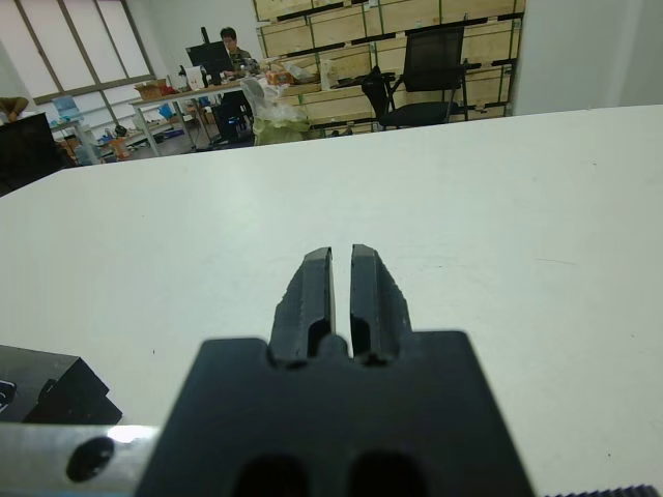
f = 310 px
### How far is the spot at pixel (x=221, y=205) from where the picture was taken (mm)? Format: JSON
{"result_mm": 375}

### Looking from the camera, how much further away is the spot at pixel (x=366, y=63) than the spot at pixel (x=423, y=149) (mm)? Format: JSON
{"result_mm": 2000}

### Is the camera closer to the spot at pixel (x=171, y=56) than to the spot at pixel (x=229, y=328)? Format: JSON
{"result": false}

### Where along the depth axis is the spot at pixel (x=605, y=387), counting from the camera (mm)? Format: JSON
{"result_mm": 131}

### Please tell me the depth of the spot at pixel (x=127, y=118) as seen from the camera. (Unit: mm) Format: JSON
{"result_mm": 4360}

